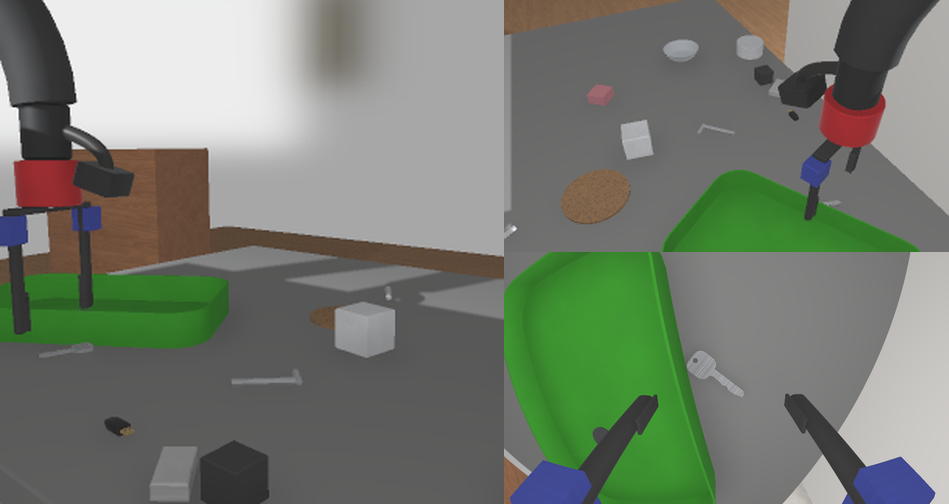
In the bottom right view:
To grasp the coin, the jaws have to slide left.
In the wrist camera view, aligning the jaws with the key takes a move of 10 millimetres left and 13 millimetres up.
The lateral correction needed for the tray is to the left.
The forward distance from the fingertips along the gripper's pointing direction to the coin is 27 millimetres.
